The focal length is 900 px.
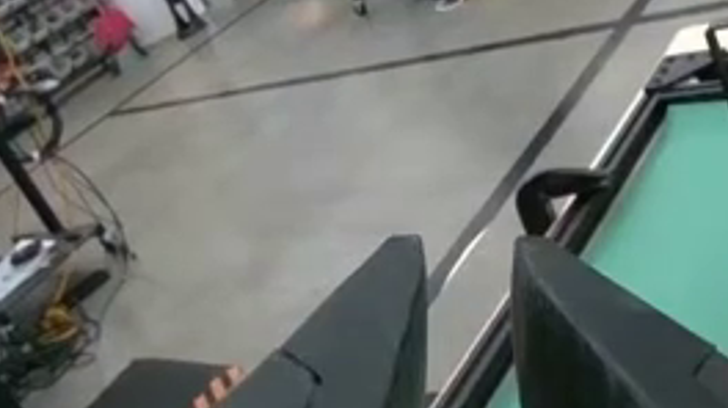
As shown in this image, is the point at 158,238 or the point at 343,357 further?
the point at 158,238

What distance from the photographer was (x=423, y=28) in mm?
4227

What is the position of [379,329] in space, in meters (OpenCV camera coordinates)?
(0.001, 0.011, 0.080)

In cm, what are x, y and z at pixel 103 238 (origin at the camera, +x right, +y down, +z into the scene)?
(-101.0, 12.7, 352.6)

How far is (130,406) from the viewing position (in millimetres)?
2524

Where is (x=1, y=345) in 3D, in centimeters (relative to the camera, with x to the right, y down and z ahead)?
(-117.6, 45.5, 298.0)

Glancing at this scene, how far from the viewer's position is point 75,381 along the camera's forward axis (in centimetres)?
288.1

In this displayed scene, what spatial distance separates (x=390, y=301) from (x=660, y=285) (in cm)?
54.3

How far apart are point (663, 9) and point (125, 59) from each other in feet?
13.364

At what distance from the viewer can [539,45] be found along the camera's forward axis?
3441 mm

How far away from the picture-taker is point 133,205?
157.16 inches

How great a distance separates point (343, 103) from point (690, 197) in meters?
3.263

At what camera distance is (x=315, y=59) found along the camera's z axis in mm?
4601

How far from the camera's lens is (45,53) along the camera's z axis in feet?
18.618

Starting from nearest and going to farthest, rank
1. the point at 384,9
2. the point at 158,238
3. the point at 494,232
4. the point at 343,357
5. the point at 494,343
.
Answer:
1. the point at 343,357
2. the point at 494,343
3. the point at 494,232
4. the point at 158,238
5. the point at 384,9

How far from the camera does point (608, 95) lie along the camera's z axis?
2859 millimetres

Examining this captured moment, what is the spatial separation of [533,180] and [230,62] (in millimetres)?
4696

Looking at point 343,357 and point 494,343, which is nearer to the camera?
point 343,357

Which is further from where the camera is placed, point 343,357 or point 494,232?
point 494,232

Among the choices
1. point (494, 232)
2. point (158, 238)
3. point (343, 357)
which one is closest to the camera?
point (343, 357)

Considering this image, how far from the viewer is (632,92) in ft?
9.181
